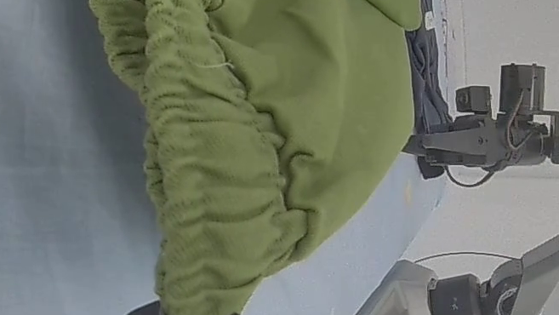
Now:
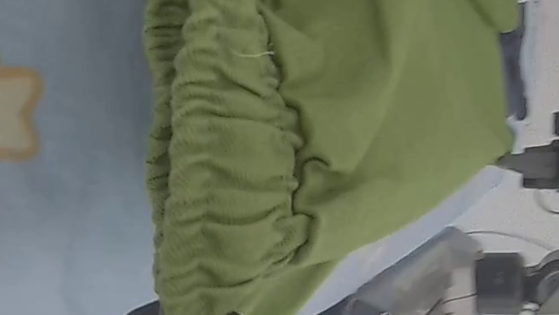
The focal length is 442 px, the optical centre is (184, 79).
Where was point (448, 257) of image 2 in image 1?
[403, 294]
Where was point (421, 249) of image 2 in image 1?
[374, 295]
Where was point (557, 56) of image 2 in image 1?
[471, 68]
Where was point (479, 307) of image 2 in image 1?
out of view
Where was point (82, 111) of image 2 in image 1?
out of view
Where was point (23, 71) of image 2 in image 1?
out of view
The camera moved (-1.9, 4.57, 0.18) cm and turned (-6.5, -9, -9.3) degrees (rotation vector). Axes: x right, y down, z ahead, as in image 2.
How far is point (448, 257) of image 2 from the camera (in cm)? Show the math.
Match in image 1: (403, 294)
Lens distortion: too large to triangulate
Depth by eye ≈ 47.8 cm
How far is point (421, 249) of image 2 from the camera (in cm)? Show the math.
Match in image 1: (374, 295)
Lens distortion: too large to triangulate
Depth by eye ≈ 45.1 cm
